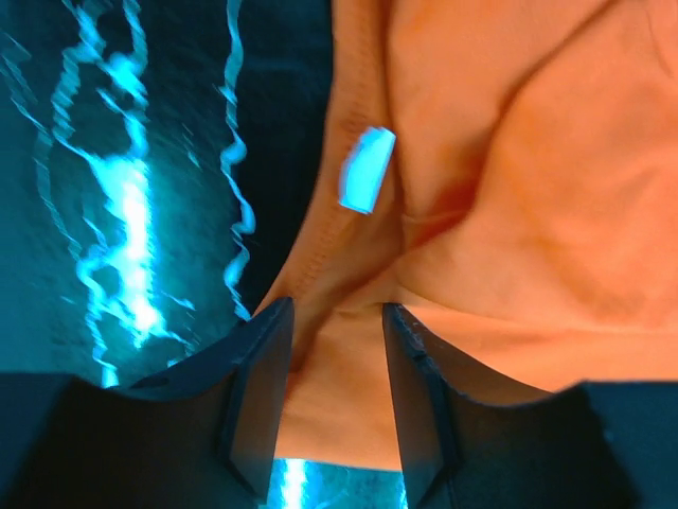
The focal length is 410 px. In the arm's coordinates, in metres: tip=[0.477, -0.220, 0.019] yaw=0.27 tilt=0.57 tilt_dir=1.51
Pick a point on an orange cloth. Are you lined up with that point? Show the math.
Orange cloth: at (521, 228)
Spot straight below the gripper: (335, 312)
Offset right in the picture ≈ 0.060 m
Offset up in the picture ≈ 0.033 m
Picture right, in the arm's axes = (cos(yaw), sin(yaw)) = (cos(0.27), sin(0.27)) = (0.964, 0.267)
Picture up, in the arm's axes = (-sin(yaw), cos(yaw)) = (-0.267, 0.964)
Move = offset right × picture right + offset up × picture up = 0.060 × (0.964, 0.267) + 0.033 × (-0.267, 0.964) = (0.049, 0.048) m
New position = tip + move = (0.477, -0.220) + (0.049, 0.048) = (0.526, -0.172) m
Distance to move = √(0.049² + 0.048²) = 0.069 m
Lined up (within 0.02 m)? 0.069 ≥ 0.02, so no
